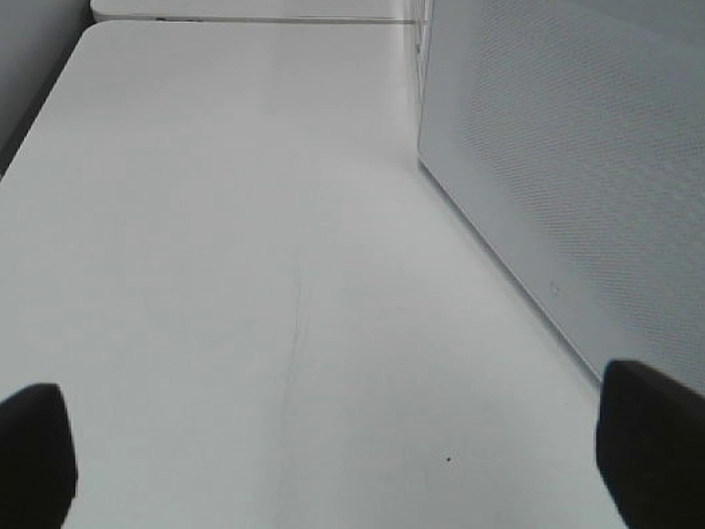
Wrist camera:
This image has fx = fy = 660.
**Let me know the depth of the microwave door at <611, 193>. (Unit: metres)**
Maybe 0.349 metres.

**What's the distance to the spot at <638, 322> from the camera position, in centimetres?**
Estimated at 36.3 centimetres.

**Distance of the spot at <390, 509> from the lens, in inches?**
The camera is 14.5 inches from the spot at <390, 509>.

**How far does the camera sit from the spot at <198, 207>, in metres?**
About 0.526 metres.

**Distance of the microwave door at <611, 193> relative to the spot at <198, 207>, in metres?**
About 0.312 metres.

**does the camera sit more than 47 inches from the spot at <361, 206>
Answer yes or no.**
No

